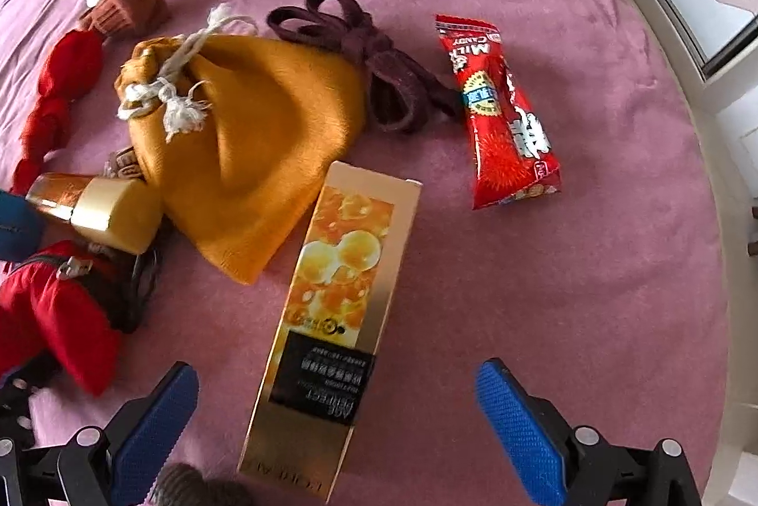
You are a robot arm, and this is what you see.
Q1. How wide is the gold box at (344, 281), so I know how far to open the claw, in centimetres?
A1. about 3.4 cm

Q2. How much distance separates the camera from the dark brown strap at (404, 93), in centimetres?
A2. about 13.9 cm

